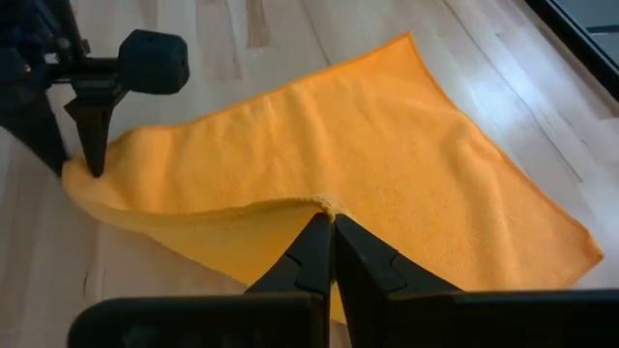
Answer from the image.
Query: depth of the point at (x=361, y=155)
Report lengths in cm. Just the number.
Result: 31.1
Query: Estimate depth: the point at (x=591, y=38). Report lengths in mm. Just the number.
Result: 426
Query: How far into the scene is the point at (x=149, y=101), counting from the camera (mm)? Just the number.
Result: 317
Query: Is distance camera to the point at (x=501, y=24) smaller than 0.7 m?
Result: yep
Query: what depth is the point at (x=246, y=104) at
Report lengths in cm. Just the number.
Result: 32.6
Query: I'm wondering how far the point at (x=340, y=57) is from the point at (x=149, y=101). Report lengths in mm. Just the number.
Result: 219
